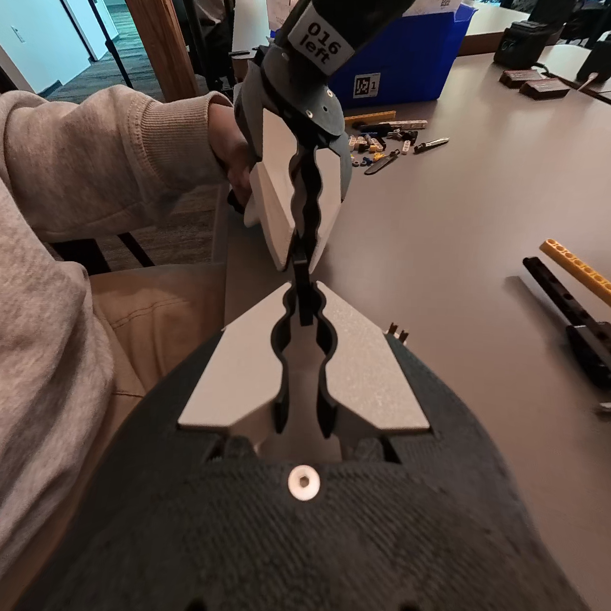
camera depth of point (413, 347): 0.186 m
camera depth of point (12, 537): 0.125 m
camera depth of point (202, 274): 0.307 m
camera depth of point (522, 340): 0.184 m
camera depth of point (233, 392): 0.072 m
